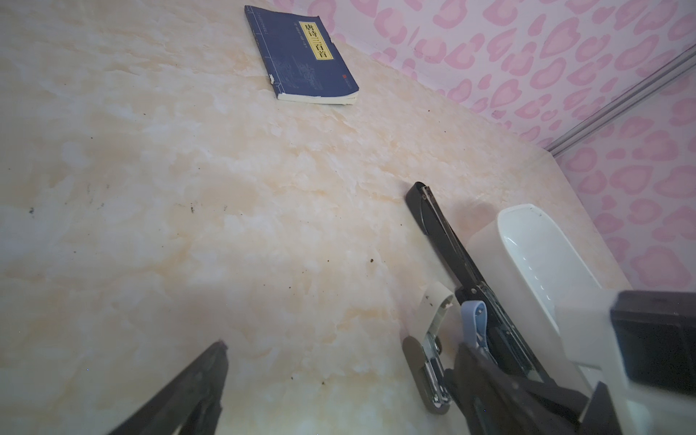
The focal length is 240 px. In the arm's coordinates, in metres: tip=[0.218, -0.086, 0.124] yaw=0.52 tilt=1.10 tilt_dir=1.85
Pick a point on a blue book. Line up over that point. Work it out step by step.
Blue book: at (310, 76)
Going straight down, the gripper lands at: (268, 374)
Offset right in the picture ~ 0.002 m
Offset up in the picture ~ 0.356 m
Picture right, in the arm's axes = (cos(yaw), sin(yaw)) = (cos(0.52), sin(0.52)) = (0.868, 0.497)
Picture up, in the arm's axes = (-sin(yaw), cos(yaw)) = (-0.497, 0.868)
Move = offset right * picture right + offset up * picture up = 0.002 * (0.868, 0.497) + 0.356 * (-0.497, 0.868) = (-0.175, 0.310) m
New position = tip + move = (0.218, -0.086) + (-0.175, 0.310) = (0.043, 0.224) m
Length of the move = sqrt((-0.175)**2 + 0.310**2) = 0.356 m
Lined up before the move (within 0.02 m)? 0.356 >= 0.02, so no
